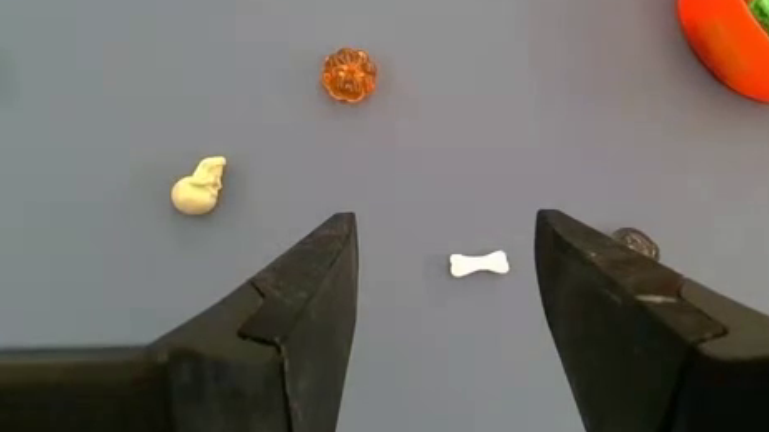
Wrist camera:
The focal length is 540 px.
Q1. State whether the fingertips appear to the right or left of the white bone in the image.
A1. left

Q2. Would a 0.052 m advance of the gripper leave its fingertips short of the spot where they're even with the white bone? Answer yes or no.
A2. yes

